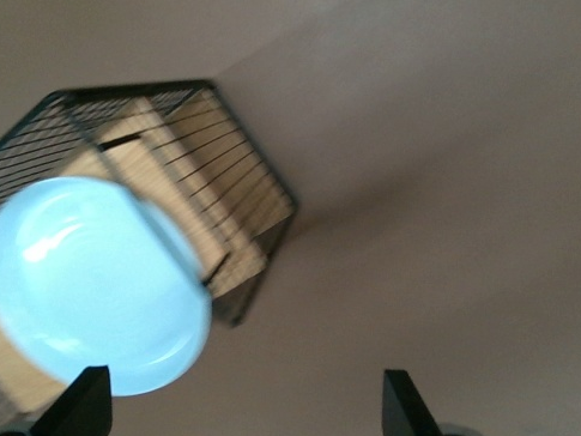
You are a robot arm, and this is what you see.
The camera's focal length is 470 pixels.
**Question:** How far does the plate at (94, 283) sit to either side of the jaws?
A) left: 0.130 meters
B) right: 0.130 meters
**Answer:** A) left: 0.130 meters

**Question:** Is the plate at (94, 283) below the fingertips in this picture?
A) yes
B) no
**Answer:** B) no

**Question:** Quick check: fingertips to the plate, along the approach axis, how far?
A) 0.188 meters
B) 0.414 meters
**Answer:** A) 0.188 meters

